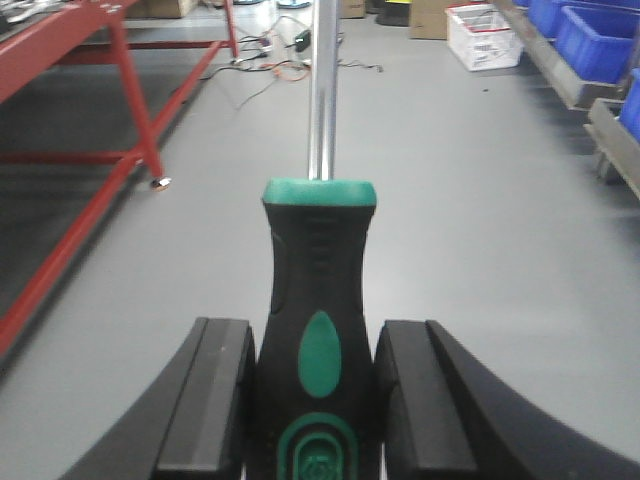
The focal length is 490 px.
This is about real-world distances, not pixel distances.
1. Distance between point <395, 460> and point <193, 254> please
1.72m.
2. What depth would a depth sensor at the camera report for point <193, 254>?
1.74m.
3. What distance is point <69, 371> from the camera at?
1.39m.
